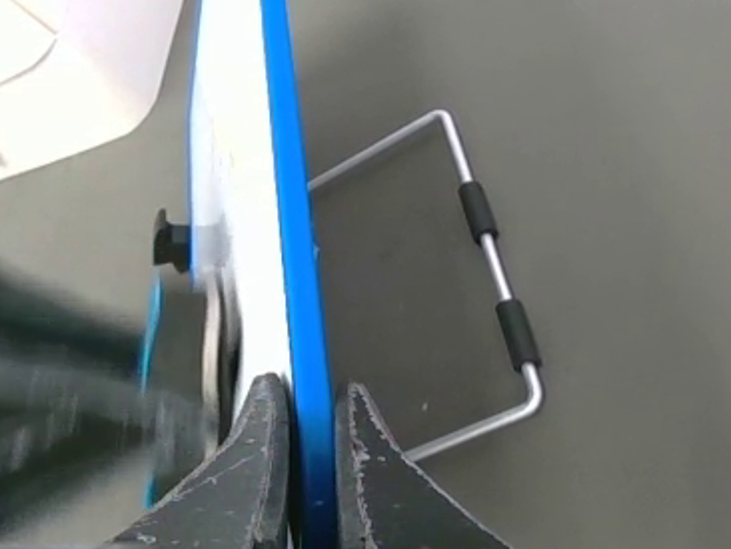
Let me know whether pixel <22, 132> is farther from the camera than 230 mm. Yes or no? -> Yes.
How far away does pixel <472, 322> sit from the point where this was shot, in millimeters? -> Maybe 309 mm.
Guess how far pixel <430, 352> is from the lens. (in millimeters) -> 313 mm from the camera.
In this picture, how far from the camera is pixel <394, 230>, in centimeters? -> Around 35.0 cm.
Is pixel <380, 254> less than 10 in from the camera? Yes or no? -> No.
